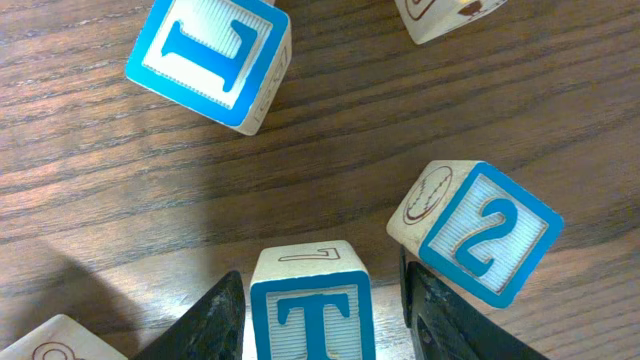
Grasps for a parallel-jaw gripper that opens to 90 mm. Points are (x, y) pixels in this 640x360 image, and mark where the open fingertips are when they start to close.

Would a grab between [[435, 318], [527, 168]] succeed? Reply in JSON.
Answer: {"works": true}

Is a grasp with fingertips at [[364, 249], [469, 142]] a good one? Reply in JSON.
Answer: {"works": true}

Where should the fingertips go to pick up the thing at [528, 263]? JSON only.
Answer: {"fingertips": [[386, 275], [504, 164]]}

